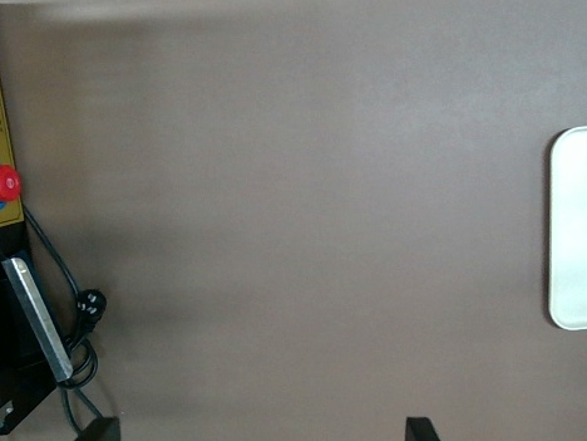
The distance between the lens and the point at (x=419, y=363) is 626 millimeters.
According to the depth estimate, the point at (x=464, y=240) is 599 millimeters from the camera.
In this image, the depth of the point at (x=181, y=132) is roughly 588 millimeters.
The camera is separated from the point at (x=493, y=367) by 624 millimeters.
